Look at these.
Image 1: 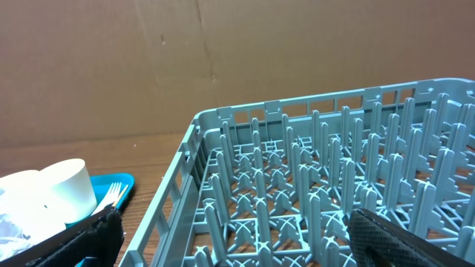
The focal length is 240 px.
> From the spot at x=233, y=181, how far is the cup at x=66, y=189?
Roughly 10.0 inches.
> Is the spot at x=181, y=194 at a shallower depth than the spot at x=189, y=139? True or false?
True.
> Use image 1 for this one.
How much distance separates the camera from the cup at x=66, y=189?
The depth is 13.8 inches.
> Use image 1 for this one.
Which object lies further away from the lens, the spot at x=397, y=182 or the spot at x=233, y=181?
The spot at x=233, y=181 sits farther back.
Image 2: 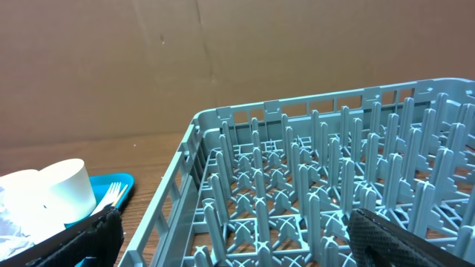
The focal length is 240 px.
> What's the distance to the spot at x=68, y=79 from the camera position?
25.3 inches.
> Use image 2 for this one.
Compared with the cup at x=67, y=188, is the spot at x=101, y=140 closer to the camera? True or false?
False.
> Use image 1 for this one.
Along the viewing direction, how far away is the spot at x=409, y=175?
Maybe 13.4 inches.
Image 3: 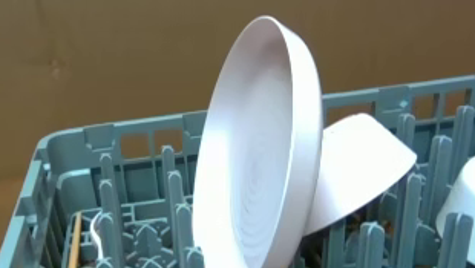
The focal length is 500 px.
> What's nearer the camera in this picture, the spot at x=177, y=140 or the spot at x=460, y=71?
The spot at x=177, y=140 is closer.
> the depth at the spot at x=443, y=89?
Roughly 19.6 inches from the viewpoint.
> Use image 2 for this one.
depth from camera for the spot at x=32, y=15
It's 22.7 inches away.
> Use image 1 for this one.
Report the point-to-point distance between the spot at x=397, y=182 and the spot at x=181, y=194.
Roughly 10.7 inches.
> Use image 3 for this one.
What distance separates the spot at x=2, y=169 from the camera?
23.5 inches, roughly.
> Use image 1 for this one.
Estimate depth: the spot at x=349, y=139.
The camera is 18.1 inches from the spot at x=349, y=139.
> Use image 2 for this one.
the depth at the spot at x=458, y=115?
Approximately 15.5 inches.
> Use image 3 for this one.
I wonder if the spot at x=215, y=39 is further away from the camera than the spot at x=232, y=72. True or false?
True.
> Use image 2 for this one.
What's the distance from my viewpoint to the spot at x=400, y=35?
Depth: 19.7 inches.
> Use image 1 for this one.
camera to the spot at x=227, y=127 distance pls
That's 18.6 inches.
